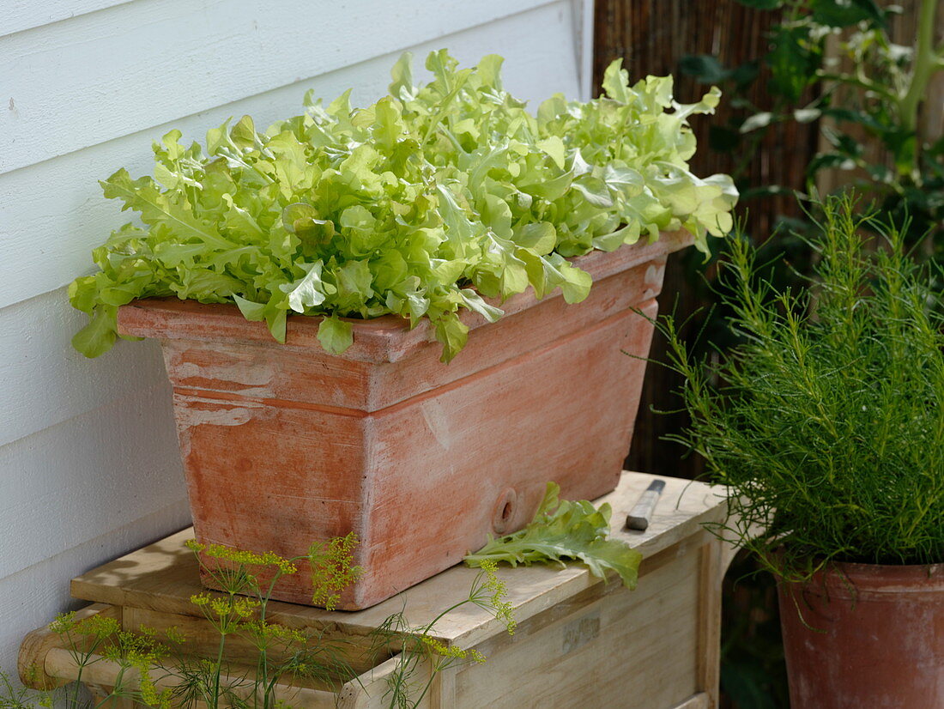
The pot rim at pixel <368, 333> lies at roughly 4 feet from the camera.
